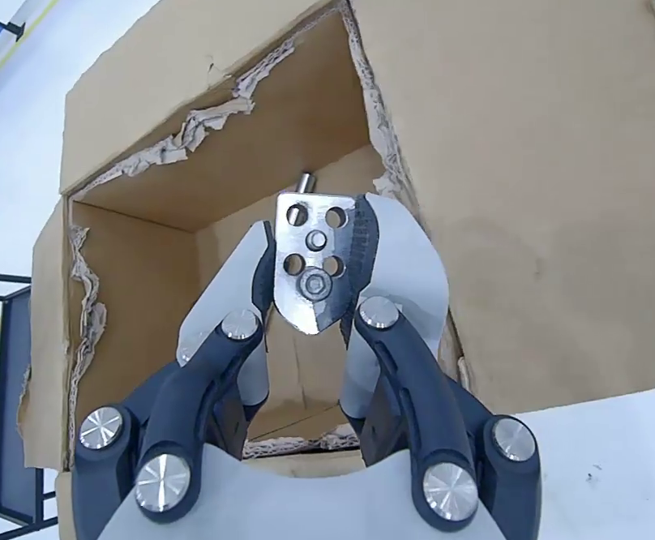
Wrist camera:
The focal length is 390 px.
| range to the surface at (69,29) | 230.6 cm |
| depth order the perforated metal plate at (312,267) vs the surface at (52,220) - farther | The surface at (52,220) |
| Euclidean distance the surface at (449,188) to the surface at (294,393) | 26.9 cm |
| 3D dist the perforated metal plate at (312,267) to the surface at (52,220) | 36.0 cm |
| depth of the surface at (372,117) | 20.1 cm |
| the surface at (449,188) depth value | 16.8 cm |
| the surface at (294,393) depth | 37.5 cm |
